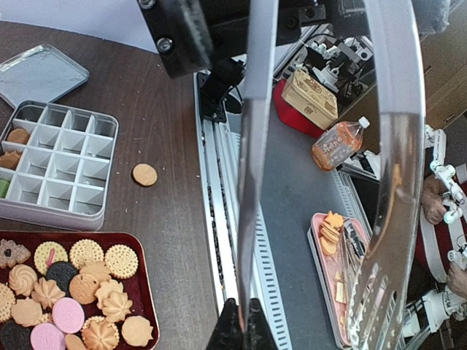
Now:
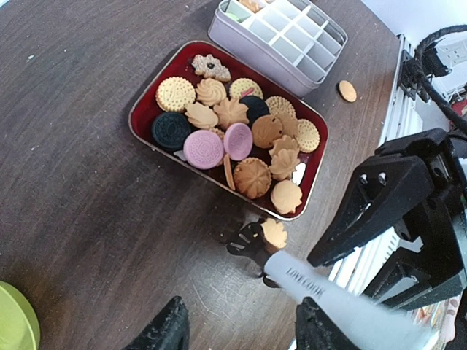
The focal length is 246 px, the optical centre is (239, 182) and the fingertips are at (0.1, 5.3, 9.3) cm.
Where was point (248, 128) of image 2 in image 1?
[68, 299]
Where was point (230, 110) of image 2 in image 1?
[44, 293]
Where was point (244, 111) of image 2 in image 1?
[55, 286]
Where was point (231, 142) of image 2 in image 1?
[63, 322]
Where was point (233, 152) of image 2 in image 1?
[71, 328]
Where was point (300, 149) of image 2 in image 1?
[124, 279]
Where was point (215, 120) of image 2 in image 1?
[39, 311]
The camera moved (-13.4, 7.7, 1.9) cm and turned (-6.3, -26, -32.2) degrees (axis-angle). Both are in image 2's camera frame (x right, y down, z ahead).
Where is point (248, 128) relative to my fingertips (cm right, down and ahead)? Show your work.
Same point in image 1: (68, 299)
Lens distortion: too large to triangulate
Estimated depth ≈ 29.0 cm
Right of the camera = (x - centre x) · depth / focal length = (248 - 239) · 29.0 / 246 = 1.1 cm
Down from the camera = (y - centre y) · depth / focal length = (128 - 182) · 29.0 / 246 = -6.4 cm
Offset = (right, down, depth) - fingertips = (1.1, -6.4, 29.0) - (0.1, 5.3, 9.3) = (1.0, -11.7, 19.7) cm
Between the fingers? no
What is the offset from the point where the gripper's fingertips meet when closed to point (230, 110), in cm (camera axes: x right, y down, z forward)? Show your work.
Same point in image 1: (44, 293)
Lens distortion: noticeable, but triangulation still works here
Without the rotation = (44, 293) rotated by (6.3, 26, 32.2) degrees = (169, 177)
Shift in y = 177 - 110 = 67 px
Pixels from centre = 177 - 182 = -5 px
Depth = (focal length · move down - pixels from centre · move ahead) / shift = (246 · 7.7 - (-5) · 1.9) / 67 = (1894.2 - (-9.5)) / 67 = 1903.7 / 67 = 28.4 cm
Right of the camera ≈ -1.0 cm
Down from the camera ≈ -8.6 cm
Offset = (right, down, depth) - fingertips = (-1.0, -8.6, 28.4) - (0.1, 5.3, 9.3) = (-1.1, -13.9, 19.1) cm
Between the fingers? no
